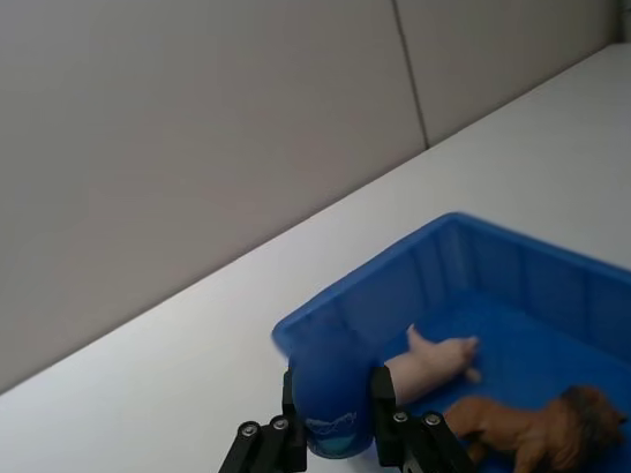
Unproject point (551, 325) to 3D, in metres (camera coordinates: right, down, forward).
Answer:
(0.165, 0.062, 0.317)

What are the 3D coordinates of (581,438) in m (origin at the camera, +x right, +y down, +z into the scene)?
(0.130, 0.099, 0.222)

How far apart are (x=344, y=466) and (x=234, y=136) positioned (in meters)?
0.368

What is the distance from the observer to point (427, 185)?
1.856ft

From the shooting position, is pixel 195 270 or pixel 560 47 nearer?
pixel 195 270

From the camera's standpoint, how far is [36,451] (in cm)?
37.8

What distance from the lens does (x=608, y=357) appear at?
0.937 ft

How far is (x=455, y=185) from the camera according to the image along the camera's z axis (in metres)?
0.544

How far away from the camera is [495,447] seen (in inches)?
9.55

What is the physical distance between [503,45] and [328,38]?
293mm

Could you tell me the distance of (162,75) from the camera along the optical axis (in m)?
0.469

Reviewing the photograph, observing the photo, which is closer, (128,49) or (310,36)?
(128,49)

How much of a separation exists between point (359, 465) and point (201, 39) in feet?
1.402

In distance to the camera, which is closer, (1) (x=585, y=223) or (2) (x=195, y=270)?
(1) (x=585, y=223)

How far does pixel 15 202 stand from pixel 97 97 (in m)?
0.130

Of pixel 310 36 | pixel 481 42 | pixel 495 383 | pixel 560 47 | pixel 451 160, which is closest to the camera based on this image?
pixel 495 383

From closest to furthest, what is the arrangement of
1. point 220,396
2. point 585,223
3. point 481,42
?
point 220,396 < point 585,223 < point 481,42

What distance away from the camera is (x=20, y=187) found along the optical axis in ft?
1.425

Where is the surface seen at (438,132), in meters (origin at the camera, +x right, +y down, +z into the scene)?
(0.179, -0.152, 0.659)

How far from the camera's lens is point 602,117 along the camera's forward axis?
56.2cm

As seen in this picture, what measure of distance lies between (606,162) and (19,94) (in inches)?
23.32

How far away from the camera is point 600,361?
0.286 metres

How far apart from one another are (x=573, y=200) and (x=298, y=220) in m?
0.315
